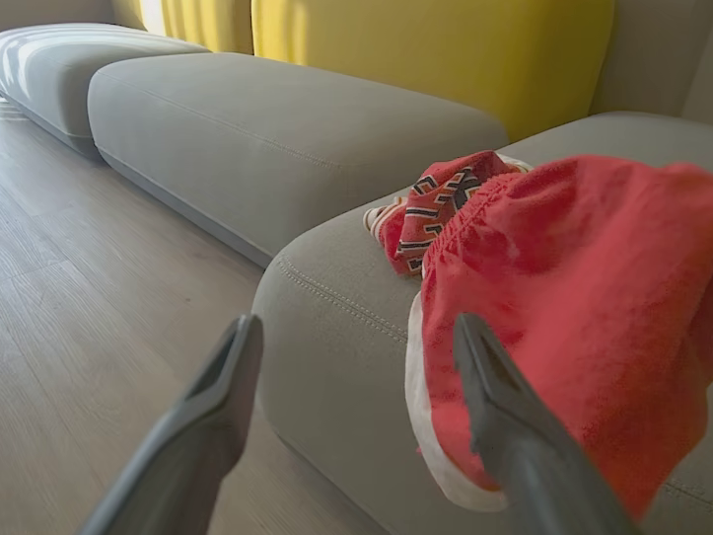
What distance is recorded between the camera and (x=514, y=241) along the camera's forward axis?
18.7 centimetres

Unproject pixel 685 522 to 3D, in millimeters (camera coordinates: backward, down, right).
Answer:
(-309, 172, 222)

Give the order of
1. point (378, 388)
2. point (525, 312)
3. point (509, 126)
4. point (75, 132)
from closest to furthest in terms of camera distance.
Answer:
point (525, 312), point (378, 388), point (509, 126), point (75, 132)

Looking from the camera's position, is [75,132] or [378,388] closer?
[378,388]

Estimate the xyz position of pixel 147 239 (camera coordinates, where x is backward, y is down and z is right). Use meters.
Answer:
(-1.273, -0.073, -0.548)

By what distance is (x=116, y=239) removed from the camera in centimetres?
127.1

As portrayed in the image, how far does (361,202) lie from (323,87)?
1.544ft

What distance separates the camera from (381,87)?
1204 millimetres

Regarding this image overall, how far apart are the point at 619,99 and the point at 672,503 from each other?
122.2 cm

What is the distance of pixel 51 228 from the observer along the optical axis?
1314mm

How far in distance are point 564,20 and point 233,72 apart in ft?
2.745

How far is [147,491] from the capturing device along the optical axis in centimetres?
6.9

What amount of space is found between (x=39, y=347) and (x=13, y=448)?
23.9cm

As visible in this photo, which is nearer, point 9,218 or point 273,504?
point 273,504

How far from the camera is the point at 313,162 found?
33.11 inches

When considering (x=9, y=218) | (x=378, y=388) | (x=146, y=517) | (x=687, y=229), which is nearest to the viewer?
(x=146, y=517)

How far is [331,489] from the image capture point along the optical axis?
67.0 centimetres

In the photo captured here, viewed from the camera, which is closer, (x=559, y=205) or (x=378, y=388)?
(x=559, y=205)

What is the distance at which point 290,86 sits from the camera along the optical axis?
1.175m

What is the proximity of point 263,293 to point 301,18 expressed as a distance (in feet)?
4.269

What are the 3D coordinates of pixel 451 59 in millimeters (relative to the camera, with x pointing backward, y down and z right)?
(-1207, -523, 237)

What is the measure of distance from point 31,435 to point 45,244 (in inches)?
26.47

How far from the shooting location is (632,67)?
120.6 centimetres
